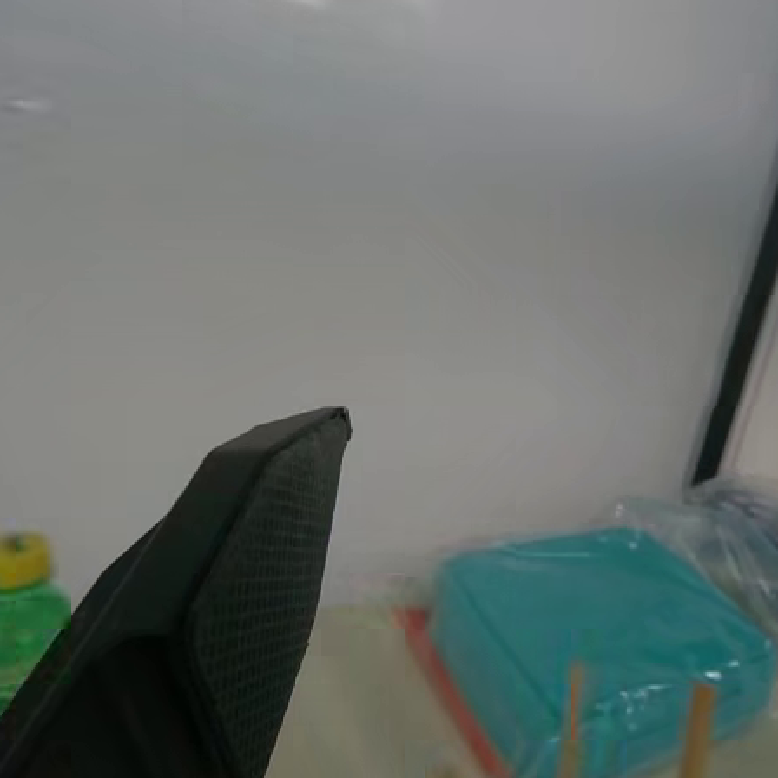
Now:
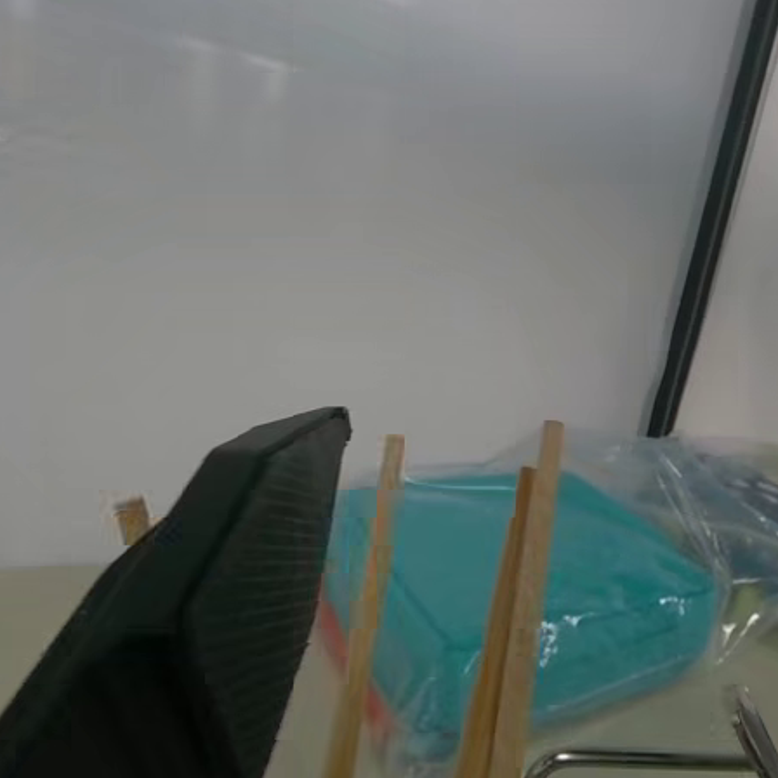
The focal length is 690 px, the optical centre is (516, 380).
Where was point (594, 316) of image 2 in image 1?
[651, 361]
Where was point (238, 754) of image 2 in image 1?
on the gripper
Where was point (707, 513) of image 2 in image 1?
[765, 574]
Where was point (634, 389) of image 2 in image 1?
[687, 425]
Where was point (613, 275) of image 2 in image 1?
[670, 322]
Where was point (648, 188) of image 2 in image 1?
[704, 241]
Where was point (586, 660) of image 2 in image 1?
[665, 724]
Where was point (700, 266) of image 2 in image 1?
[752, 310]
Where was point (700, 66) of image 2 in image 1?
[756, 125]
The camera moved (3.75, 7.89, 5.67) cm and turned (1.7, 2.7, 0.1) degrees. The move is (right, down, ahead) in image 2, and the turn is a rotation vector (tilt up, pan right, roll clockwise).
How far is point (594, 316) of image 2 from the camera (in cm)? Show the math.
Match in image 1: (651, 361)
Lens distortion: small
Without the rotation = (651, 361) rotated by (-1.7, -2.7, -0.1) degrees = (617, 381)
Disparity in y = 381 − 316 = 65 px
Pixels from centre = 381 − 380 = 1 px
Depth = (focal length × move down − pixels from centre × move ahead) / disparity = (690 × 7.89 − 1 × 5.67) / 65 = (5444.1 − 5.67) / 65 = 5438.43 / 65 = 83.7 cm
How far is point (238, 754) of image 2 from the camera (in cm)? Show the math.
Match in image 1: it moves with the camera, so can't triangulate
Depth ≈ 6.6 cm
